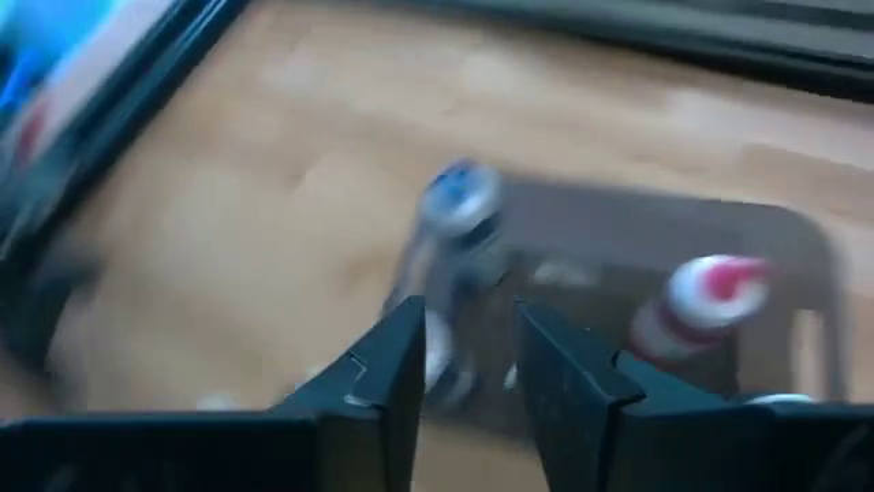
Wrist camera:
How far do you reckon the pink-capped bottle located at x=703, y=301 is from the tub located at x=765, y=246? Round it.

3 inches

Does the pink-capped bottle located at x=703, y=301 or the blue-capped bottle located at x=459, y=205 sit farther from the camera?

the blue-capped bottle

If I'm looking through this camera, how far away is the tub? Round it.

9 inches

